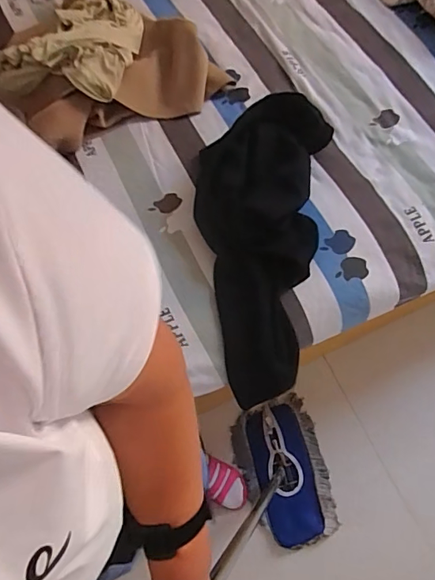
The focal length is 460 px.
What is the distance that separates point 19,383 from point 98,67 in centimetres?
108.9

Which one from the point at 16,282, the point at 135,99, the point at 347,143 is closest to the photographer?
the point at 16,282

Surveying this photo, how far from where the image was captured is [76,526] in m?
0.232

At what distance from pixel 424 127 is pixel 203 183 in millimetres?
538

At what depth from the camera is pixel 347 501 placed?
1.161 metres

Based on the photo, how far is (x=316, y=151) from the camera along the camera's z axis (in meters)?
1.045

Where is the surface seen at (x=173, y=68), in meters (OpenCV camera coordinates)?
(-0.094, -0.537, 1.243)

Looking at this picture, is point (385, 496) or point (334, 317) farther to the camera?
point (385, 496)

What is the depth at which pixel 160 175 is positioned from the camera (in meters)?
1.106

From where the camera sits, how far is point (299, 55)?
125.3 centimetres

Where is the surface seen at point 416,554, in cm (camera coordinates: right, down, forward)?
(52.4, 69.9, 106.5)

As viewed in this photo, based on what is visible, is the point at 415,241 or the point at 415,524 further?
the point at 415,524

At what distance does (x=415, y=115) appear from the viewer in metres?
1.091

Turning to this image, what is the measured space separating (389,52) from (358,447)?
1046 mm

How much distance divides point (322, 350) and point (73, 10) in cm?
110.2

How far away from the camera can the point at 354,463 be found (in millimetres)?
1201

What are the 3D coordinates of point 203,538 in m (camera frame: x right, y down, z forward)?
(-0.012, 0.245, 0.426)

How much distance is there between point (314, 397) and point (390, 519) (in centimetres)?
39.7

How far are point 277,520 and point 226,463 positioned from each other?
213 mm

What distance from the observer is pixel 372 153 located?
105.6 centimetres

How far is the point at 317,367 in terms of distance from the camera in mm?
1361

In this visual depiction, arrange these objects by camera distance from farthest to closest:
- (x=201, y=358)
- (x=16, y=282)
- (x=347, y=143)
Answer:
(x=347, y=143) > (x=201, y=358) > (x=16, y=282)

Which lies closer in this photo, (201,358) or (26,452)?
(26,452)
